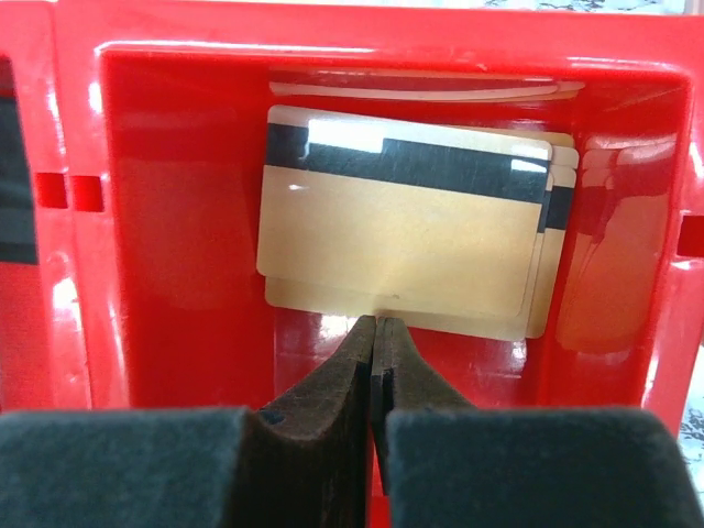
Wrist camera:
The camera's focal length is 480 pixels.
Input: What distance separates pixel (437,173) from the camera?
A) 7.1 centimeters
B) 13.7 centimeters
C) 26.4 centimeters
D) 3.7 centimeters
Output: B
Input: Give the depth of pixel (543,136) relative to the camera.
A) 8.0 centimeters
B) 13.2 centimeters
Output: B
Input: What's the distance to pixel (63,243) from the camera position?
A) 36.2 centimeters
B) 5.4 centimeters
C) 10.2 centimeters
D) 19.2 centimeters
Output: C
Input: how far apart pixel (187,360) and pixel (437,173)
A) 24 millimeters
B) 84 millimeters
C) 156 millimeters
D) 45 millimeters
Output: B
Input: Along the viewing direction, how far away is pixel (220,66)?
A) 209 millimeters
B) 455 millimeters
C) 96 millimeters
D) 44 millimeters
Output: C
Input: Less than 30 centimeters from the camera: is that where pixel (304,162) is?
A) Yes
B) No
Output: A
